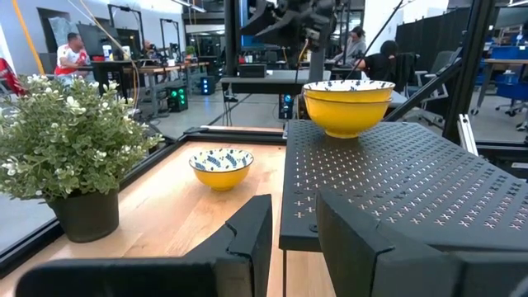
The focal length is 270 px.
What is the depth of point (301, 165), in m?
0.287
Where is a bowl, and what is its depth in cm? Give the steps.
Position in the image: (226, 172)
Endpoints: (194, 169), (248, 169)
Apparent size = 248 - 194 = 54 px
Real size ~ 9.7 cm
Depth = focal length * real size / apparent size = 270 * 9.7 / 54 = 48.5 cm
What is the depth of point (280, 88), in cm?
104.9
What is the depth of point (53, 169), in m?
0.298
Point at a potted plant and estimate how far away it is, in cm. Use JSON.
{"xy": [74, 143], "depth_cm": 28.9}
